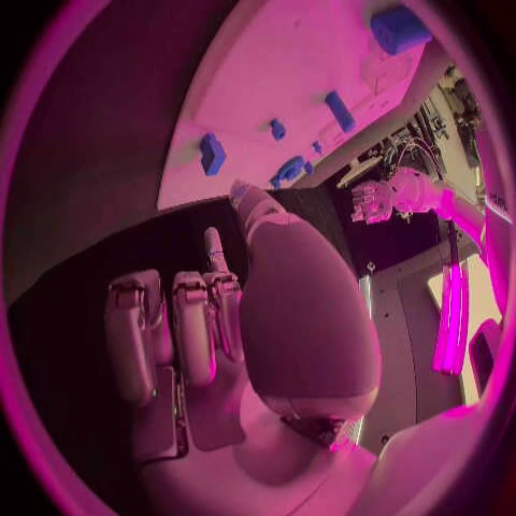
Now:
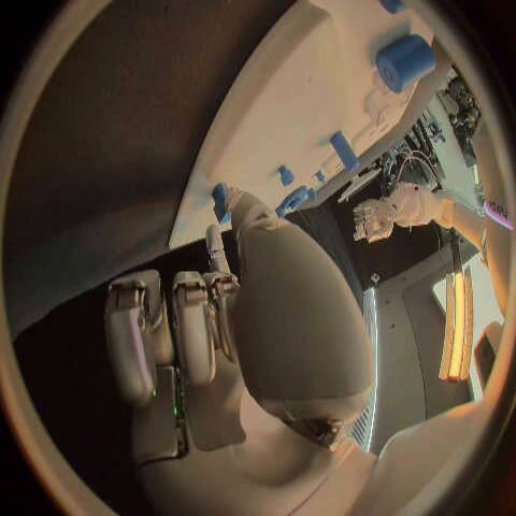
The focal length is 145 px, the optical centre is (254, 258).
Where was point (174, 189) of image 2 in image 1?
[160, 140]
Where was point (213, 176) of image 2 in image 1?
[198, 120]
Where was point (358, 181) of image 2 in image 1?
[358, 167]
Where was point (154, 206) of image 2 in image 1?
[139, 159]
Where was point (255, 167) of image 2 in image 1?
[244, 116]
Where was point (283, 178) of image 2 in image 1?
[274, 132]
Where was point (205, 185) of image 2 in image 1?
[192, 135]
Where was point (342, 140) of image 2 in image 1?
[339, 102]
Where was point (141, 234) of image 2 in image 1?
[126, 193]
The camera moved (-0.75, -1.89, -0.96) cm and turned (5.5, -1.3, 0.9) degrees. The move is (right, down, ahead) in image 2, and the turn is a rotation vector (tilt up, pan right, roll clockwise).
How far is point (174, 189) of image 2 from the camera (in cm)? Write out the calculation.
Match in image 1: (160, 140)
Lens distortion: too large to triangulate
Depth ≈ 10.2 cm
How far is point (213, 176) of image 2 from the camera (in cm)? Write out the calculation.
Match in image 1: (198, 120)
Lens distortion: too large to triangulate
Depth ≈ 8.9 cm
